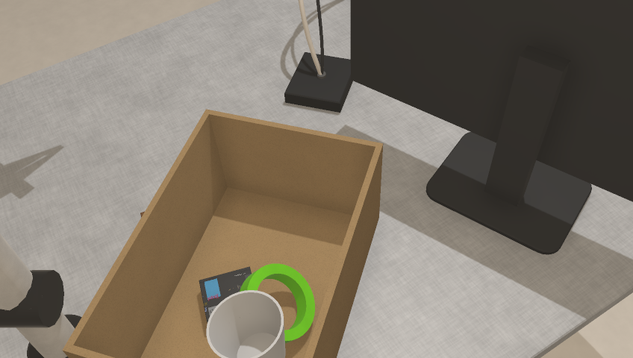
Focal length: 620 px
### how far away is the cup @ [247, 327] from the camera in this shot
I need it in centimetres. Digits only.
76.8

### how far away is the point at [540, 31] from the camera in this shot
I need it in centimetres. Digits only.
75.4

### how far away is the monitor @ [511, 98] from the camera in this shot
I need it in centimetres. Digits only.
81.6

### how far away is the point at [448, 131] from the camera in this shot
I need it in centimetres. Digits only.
107.0

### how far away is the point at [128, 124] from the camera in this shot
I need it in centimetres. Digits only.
111.7

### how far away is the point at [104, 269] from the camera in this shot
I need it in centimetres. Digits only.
92.4

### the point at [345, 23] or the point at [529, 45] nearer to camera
point at [529, 45]

